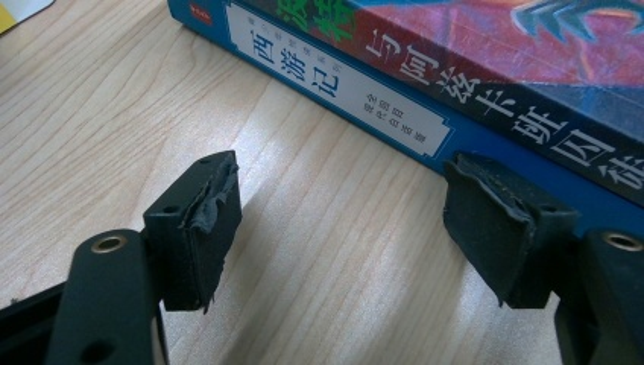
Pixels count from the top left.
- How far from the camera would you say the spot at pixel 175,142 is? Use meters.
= 0.116
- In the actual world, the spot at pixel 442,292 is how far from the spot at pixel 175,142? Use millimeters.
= 100
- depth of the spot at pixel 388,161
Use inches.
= 4.5
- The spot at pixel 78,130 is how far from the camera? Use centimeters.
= 11.8
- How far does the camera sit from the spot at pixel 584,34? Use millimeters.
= 75
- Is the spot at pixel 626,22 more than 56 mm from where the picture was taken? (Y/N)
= Y.
